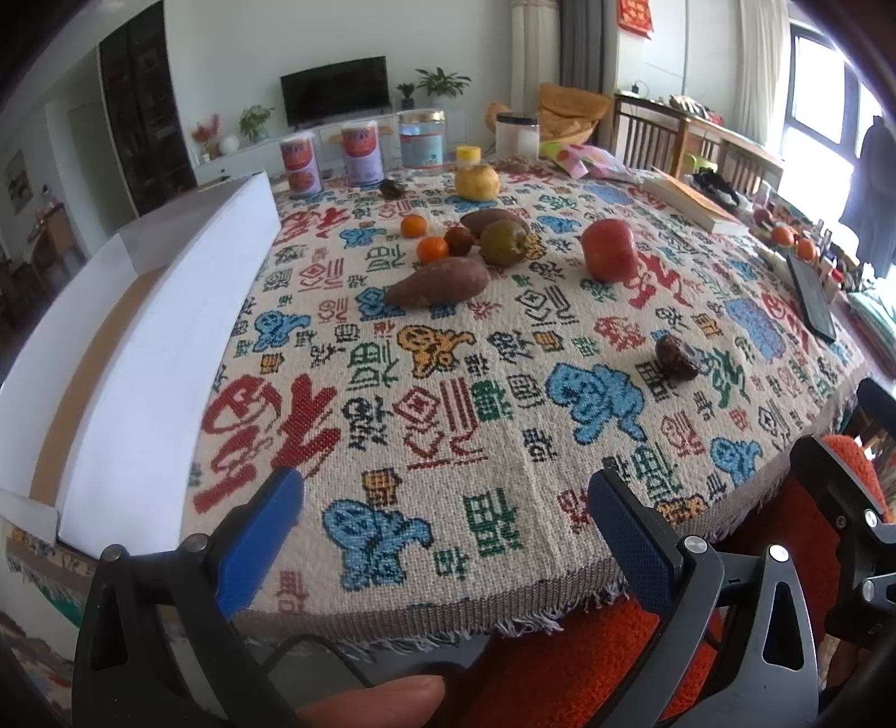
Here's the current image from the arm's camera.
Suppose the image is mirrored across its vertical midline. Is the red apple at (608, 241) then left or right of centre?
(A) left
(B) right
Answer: A
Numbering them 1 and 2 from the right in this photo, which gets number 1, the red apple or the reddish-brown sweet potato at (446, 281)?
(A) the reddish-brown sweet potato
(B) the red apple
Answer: B
